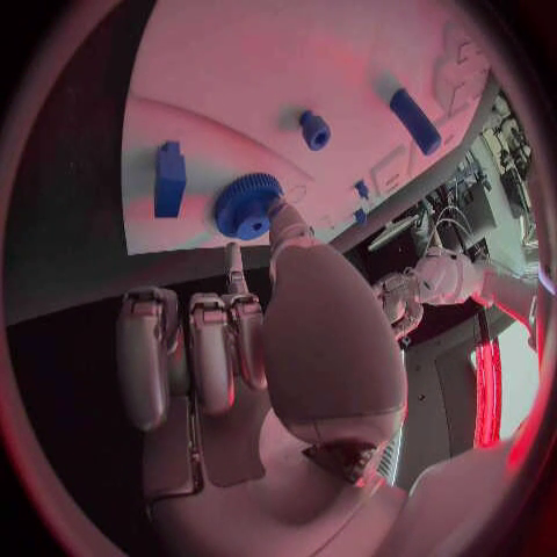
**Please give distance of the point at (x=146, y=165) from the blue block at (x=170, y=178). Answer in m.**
They're about 0.029 meters apart.

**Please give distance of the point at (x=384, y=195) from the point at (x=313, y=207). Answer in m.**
They're about 0.183 meters apart.

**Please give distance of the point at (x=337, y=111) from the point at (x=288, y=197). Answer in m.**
They're about 0.083 meters apart.

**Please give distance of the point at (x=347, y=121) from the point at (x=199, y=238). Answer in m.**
They're about 0.144 meters apart.

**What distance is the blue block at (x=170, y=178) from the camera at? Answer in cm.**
Approximately 5.3 centimeters.

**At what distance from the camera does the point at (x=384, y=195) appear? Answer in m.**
The point at (x=384, y=195) sits about 0.245 meters away.

